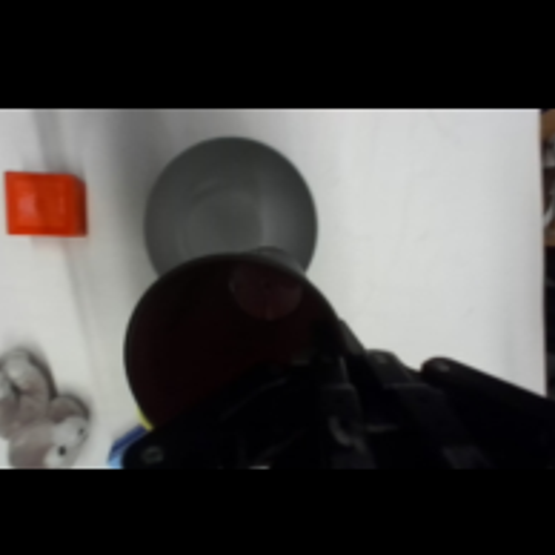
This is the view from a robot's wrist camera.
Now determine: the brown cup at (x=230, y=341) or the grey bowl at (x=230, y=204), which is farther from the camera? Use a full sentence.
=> Of the brown cup at (x=230, y=341) and the grey bowl at (x=230, y=204), the camera is farther from the grey bowl.
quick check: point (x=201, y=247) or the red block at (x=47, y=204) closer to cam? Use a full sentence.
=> Measured from the camera, the closer of point (x=201, y=247) and the red block at (x=47, y=204) is the red block at (x=47, y=204).
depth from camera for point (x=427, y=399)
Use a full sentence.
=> In this image, the depth of point (x=427, y=399) is roughly 9.0 cm.
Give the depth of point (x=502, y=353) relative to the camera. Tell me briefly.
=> Along the camera's viewing axis, point (x=502, y=353) is 54.1 cm out.
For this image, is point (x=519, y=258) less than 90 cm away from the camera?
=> yes
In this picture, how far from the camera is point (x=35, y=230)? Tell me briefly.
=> The camera depth at point (x=35, y=230) is 31.4 cm.
